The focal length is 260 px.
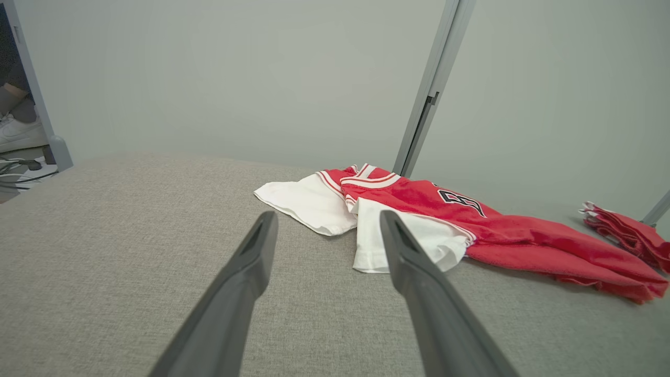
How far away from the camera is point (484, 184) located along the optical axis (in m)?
0.85

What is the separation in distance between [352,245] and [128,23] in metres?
0.72

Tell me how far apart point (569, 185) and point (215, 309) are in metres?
1.15

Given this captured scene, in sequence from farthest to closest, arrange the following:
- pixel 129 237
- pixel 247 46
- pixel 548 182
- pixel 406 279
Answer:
pixel 548 182 → pixel 247 46 → pixel 129 237 → pixel 406 279

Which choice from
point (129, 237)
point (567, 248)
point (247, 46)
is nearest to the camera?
point (129, 237)

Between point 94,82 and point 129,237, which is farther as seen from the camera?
point 94,82

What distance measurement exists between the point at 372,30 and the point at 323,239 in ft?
1.82

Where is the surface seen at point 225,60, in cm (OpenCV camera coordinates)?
(-26.7, -34.1, 61.0)

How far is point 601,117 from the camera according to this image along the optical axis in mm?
739

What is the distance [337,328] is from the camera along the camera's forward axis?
0.666ft

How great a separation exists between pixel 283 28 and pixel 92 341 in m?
0.65

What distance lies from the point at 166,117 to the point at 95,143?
23.2cm

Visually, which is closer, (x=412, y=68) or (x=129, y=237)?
(x=129, y=237)

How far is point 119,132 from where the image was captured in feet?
2.22

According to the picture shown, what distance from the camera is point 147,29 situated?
0.56 meters

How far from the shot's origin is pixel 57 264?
209 mm

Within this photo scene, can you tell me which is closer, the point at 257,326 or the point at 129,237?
the point at 257,326

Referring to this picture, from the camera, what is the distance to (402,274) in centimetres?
7.8

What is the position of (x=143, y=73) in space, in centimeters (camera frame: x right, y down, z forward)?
(-47.3, -31.6, 60.9)

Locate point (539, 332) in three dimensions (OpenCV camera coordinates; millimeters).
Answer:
(187, 120, 230)

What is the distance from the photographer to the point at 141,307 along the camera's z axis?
191 mm

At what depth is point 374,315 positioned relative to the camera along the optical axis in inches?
8.54

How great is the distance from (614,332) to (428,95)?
620 mm
